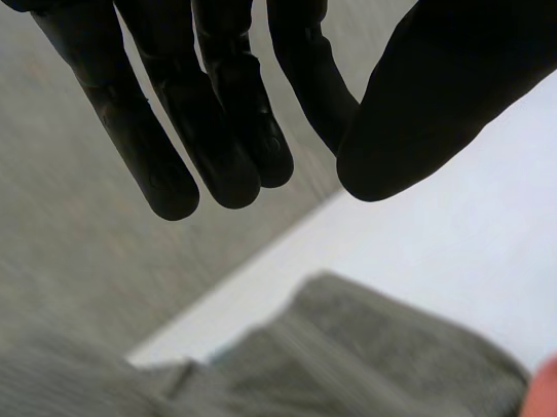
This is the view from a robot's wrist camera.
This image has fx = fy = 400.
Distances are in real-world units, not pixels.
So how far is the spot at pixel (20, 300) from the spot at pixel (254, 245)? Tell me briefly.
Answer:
About 0.348m.
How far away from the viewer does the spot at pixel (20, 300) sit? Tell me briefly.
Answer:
Maybe 0.568m.
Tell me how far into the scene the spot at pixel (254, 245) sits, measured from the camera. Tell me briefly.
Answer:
Around 0.669m.
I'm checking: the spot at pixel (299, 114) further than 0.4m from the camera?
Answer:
yep
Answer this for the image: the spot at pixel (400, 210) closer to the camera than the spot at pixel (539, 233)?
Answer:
nope
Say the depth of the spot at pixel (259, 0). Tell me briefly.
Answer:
That's 0.614m.
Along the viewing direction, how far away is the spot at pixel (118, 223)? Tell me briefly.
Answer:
Its depth is about 0.593m.
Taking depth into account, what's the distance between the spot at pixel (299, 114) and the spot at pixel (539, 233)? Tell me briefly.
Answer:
About 0.408m apart.
